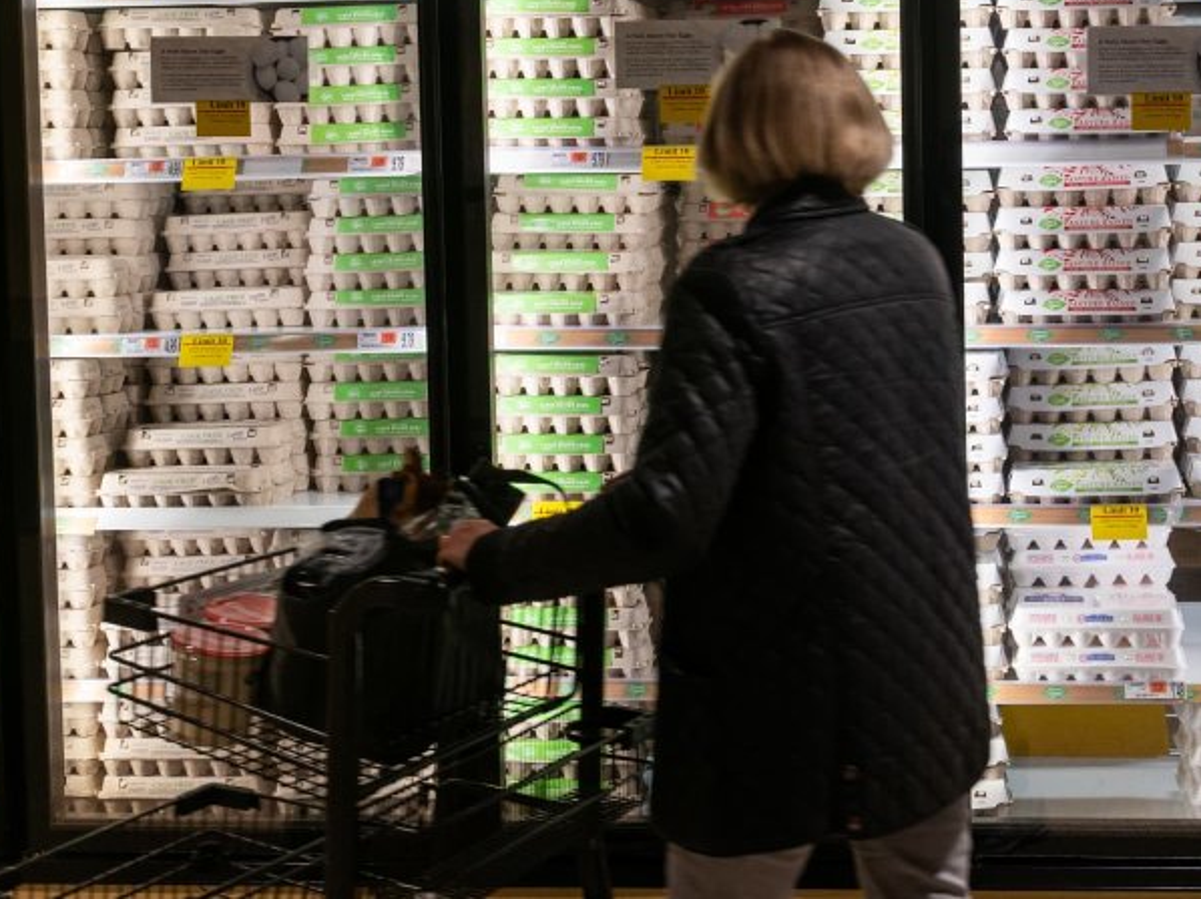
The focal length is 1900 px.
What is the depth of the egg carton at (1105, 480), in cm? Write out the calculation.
Edge pixels: (1006, 484), (1182, 479)
Actual span ≈ 34.2 cm
Span in the image = √((1182 - 1006)² + (484 - 479)²) = 176 px
Distance = focal length · actual span / span in the image = 1900 · 34.2 / 176 = 369.2 cm
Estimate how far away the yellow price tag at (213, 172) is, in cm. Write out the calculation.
Edge pixels: (180, 175), (237, 172)
Actual span ≈ 10.8 cm
Span in the image = √((237 - 180)² + (175 - 172)²) = 57 px
Distance = focal length · actual span / span in the image = 1900 · 10.8 / 57 = 360.0 cm
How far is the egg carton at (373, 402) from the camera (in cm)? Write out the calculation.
Edge pixels: (305, 401), (427, 399)
Actual span ≈ 24.7 cm
Span in the image = √((427 - 305)² + (401 - 399)²) = 122 px
Distance = focal length · actual span / span in the image = 1900 · 24.7 / 122 = 384.7 cm
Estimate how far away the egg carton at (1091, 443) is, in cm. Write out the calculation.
Edge pixels: (1006, 443), (1177, 438)
Actual span ≈ 33.6 cm
Span in the image = √((1177 - 1006)² + (443 - 438)²) = 171 px
Distance = focal length · actual span / span in the image = 1900 · 33.6 / 171 = 373.3 cm
